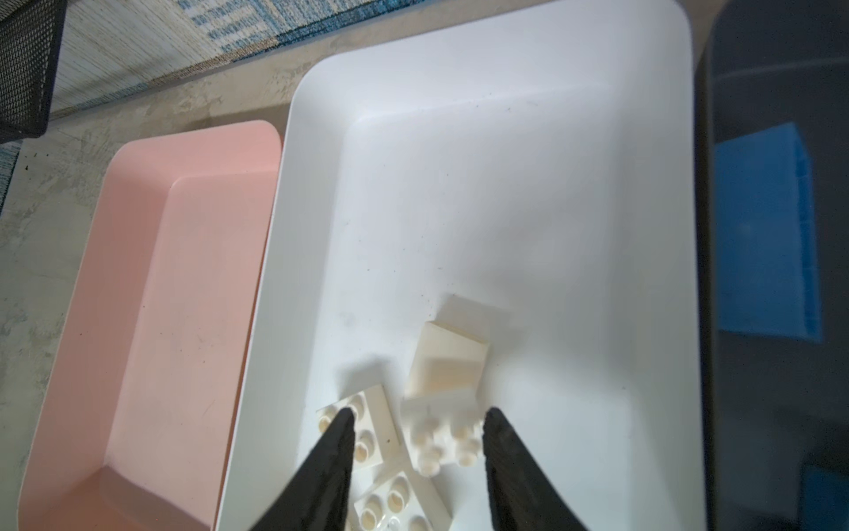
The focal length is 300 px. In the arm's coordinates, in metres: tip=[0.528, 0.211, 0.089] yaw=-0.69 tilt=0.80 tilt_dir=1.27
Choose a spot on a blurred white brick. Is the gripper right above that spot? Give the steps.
Blurred white brick: at (440, 432)
Spot straight below the gripper: (453, 406)
Error right in the picture ≈ -0.007 m
Error up in the picture ≈ -0.011 m
Picture right, in the arm's axes = (cos(yaw), sin(yaw)) = (cos(-0.69), sin(-0.69)) = (0.771, -0.637)
Picture up, in the arm's axes = (-sin(yaw), cos(yaw)) = (0.637, 0.771)
Move = error right · picture right + error up · picture up = -0.007 · (0.771, -0.637) + (-0.011) · (0.637, 0.771) = (-0.012, -0.004) m
New position = tip + move = (0.528, 0.211) + (-0.012, -0.004) = (0.516, 0.207) m
Length of the move = √((-0.012)² + (-0.004)²) = 0.013 m
Lined up (within 0.02 m)? 0.013 < 0.02, so yes
